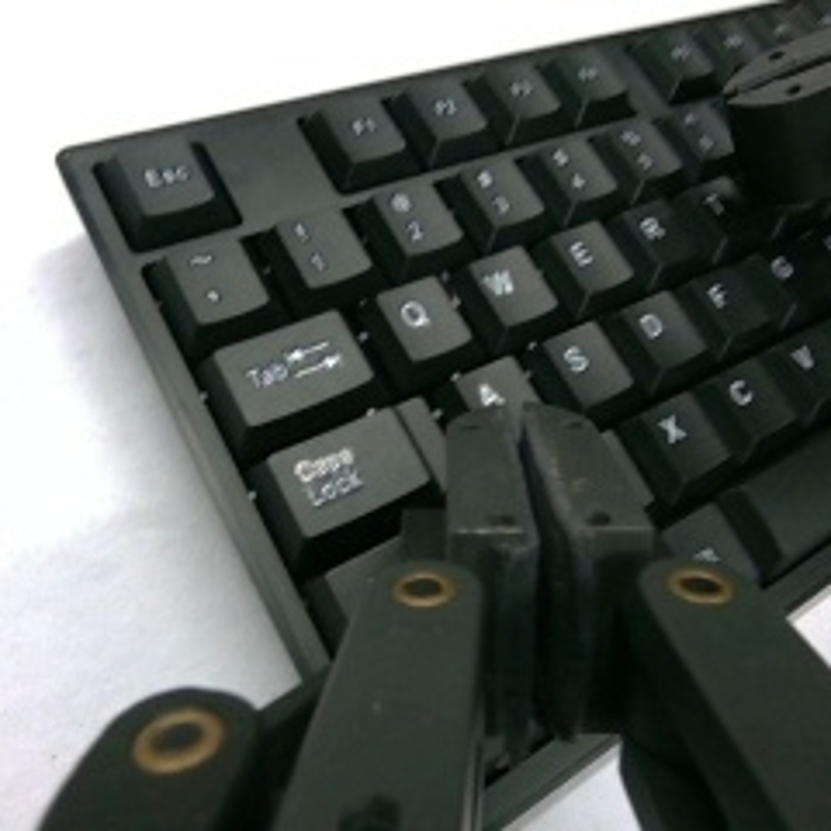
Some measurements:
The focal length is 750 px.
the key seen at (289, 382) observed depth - 118 millimetres
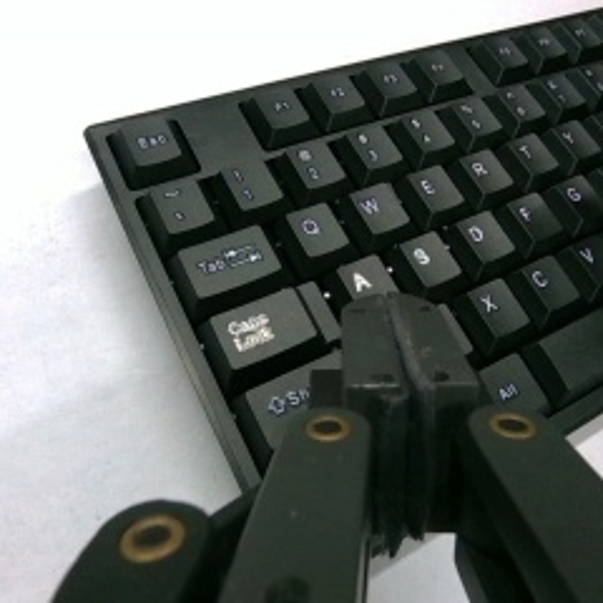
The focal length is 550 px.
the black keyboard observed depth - 160 millimetres
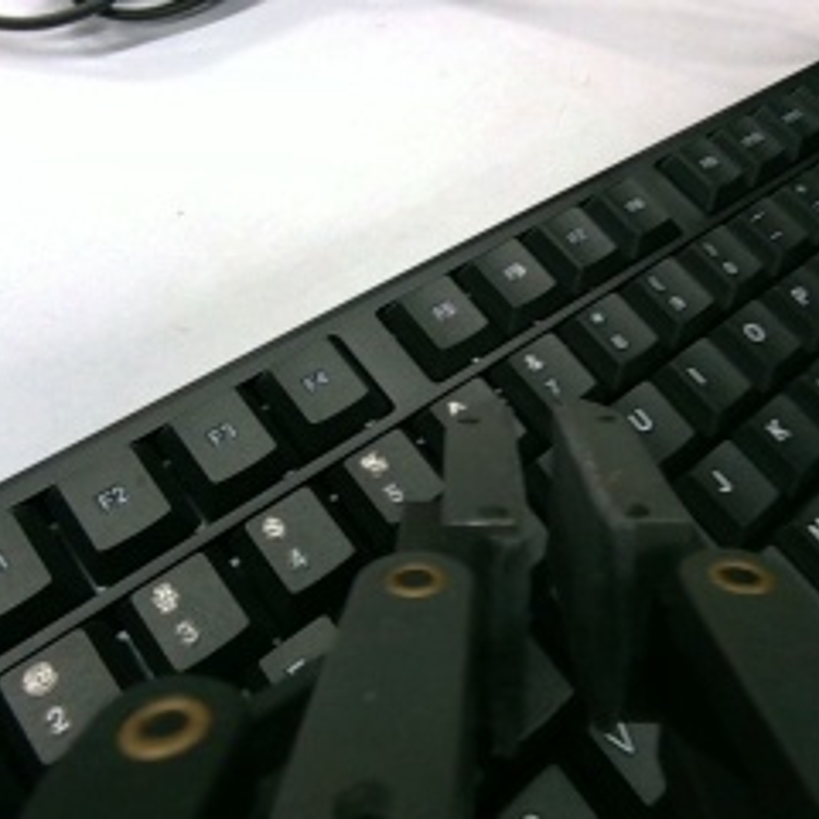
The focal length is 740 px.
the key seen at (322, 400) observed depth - 129 millimetres
